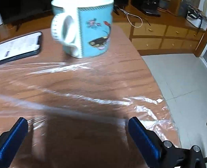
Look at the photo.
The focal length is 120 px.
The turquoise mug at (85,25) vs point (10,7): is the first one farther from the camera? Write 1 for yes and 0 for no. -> 0
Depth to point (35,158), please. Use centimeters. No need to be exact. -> ~9 cm
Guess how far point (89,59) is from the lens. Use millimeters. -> ~176 mm
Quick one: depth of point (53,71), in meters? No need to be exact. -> ~0.16 m
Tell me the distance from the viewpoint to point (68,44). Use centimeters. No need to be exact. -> ~13 cm
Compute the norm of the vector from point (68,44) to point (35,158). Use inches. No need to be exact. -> ~5 in
